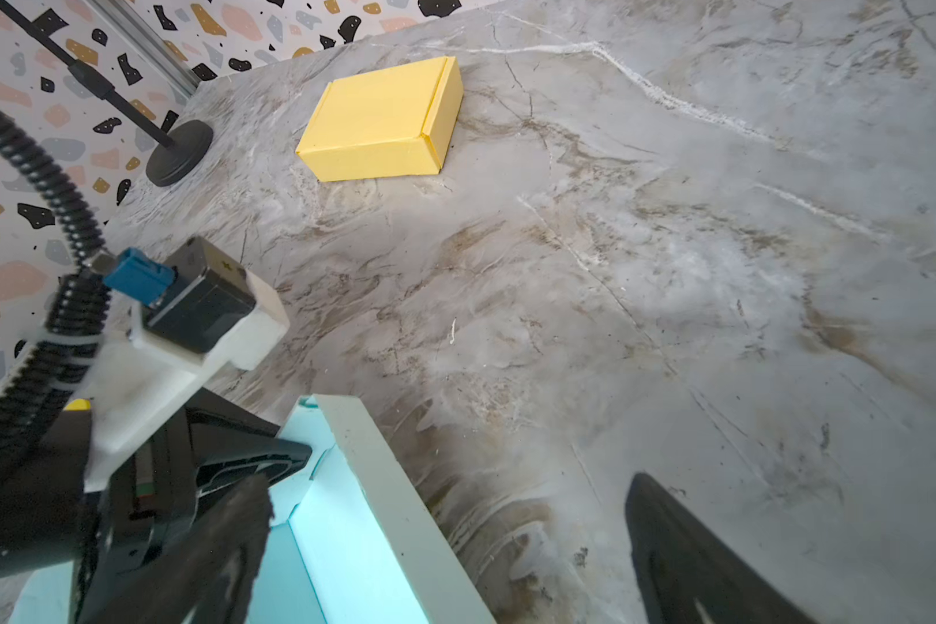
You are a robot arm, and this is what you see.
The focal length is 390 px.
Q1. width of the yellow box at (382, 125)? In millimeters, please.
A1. About 110 mm

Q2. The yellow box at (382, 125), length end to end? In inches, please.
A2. About 6.3 in

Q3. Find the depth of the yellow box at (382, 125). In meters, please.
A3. About 0.365 m

